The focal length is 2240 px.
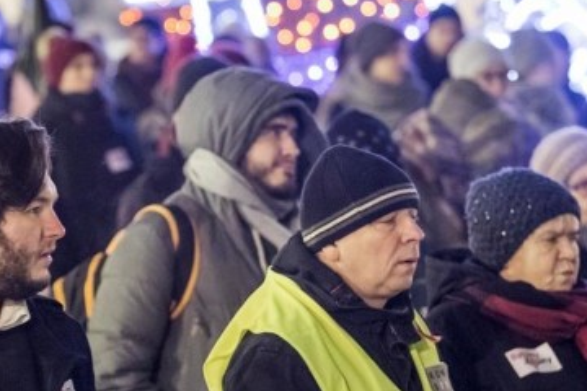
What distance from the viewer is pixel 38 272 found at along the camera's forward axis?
4.61 m

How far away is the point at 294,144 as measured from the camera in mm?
6790

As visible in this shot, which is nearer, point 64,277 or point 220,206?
point 220,206

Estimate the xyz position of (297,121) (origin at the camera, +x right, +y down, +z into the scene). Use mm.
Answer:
(12, -226, 6863)

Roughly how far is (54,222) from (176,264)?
1.80 metres

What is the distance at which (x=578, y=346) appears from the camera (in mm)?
6013

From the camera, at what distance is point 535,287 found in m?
6.05

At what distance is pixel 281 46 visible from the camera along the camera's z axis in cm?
1505

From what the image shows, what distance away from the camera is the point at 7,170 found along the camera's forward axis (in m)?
4.58

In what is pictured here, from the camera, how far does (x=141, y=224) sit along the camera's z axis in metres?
6.57

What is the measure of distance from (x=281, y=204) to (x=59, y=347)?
212cm

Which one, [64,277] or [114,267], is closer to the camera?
[114,267]

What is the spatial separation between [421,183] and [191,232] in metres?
2.39

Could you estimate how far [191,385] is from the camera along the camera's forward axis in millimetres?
6409

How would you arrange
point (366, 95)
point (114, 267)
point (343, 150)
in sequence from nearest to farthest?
point (343, 150) → point (114, 267) → point (366, 95)

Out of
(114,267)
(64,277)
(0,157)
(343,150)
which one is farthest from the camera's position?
(64,277)

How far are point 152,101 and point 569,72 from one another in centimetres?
294

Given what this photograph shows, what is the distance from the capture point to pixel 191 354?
6427mm

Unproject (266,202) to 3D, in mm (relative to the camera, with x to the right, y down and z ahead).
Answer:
(-80, 22, 6673)

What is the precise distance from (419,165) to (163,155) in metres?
1.00

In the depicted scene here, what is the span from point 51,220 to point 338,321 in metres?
0.85

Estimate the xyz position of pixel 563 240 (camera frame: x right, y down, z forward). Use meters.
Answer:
(0.73, 0.12, 6.14)
